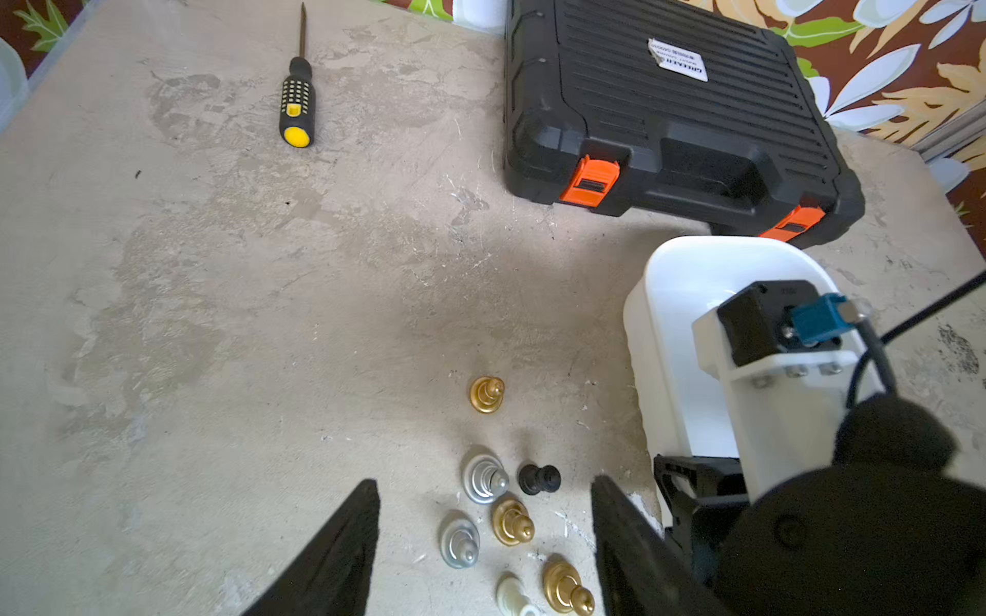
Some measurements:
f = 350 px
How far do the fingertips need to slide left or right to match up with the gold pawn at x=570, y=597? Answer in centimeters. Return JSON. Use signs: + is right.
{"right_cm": 5}

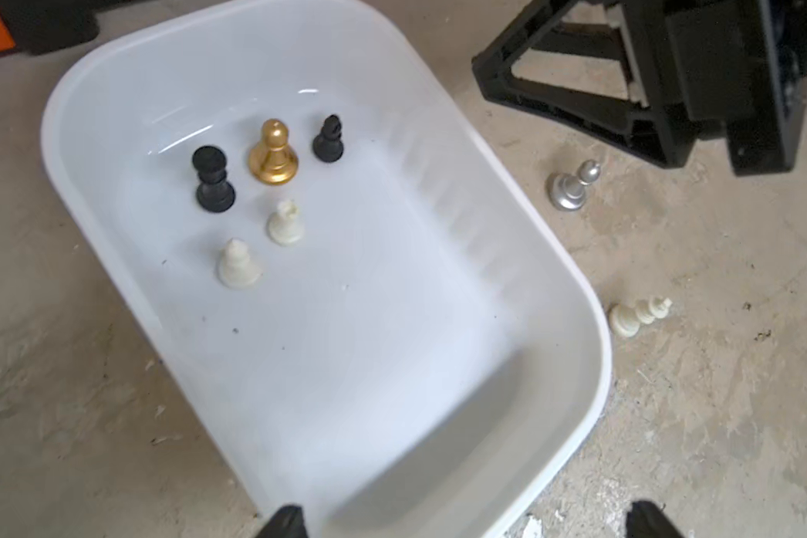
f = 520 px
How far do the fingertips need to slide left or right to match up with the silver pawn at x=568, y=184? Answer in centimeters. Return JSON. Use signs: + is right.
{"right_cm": 6}

